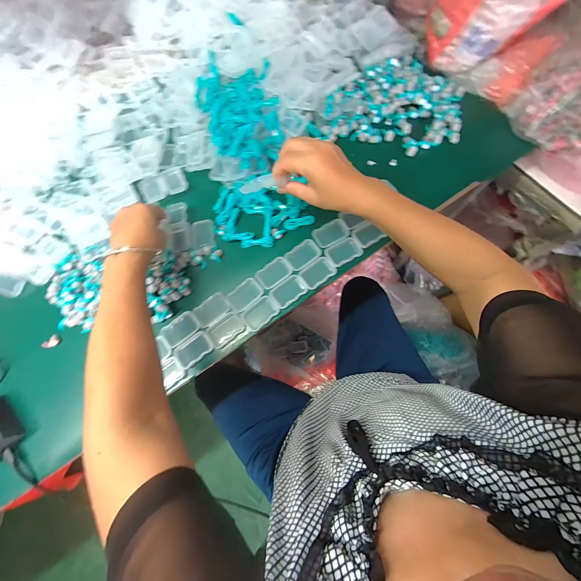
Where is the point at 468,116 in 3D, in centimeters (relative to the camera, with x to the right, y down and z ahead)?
(42.1, -41.1, 59.7)

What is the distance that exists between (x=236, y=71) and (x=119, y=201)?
1.124 ft

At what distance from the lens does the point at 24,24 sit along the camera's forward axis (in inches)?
18.09

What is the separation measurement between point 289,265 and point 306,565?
0.335m

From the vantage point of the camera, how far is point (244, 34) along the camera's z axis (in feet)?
1.599

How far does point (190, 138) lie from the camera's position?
46.9 cm

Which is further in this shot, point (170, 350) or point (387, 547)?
point (170, 350)

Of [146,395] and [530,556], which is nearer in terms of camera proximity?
[530,556]

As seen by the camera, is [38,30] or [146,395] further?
[38,30]

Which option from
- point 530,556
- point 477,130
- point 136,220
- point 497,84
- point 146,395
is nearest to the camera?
point 530,556

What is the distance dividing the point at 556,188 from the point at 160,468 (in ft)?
2.652

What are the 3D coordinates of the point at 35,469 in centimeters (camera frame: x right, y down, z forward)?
(-36.7, 25.7, 36.4)

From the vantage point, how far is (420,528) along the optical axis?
0.591 ft

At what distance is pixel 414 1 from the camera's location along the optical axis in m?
0.574

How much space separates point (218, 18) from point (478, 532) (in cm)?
78.7

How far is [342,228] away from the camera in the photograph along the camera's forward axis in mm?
439

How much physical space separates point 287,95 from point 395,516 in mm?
612

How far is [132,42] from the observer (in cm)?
51.2

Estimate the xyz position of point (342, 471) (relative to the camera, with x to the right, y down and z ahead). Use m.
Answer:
(0.055, 0.191, 0.267)

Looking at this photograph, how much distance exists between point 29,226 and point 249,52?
0.523 m

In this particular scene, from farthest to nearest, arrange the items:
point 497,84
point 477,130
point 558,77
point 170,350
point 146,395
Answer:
point 477,130, point 497,84, point 558,77, point 170,350, point 146,395

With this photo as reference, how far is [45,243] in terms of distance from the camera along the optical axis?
430 millimetres

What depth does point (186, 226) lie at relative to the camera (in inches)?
17.19
